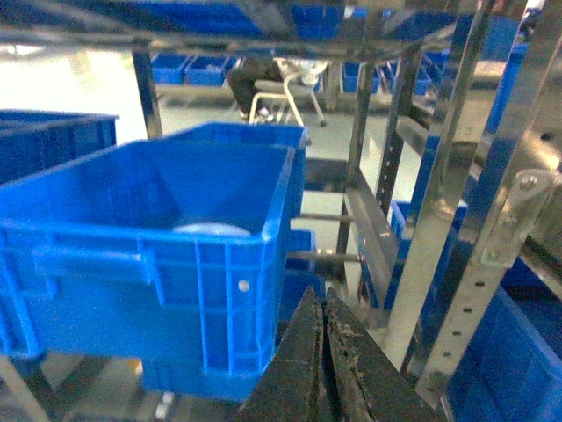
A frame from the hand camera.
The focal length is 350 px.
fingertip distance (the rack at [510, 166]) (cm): 35
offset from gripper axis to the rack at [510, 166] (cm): 22 right and 6 down
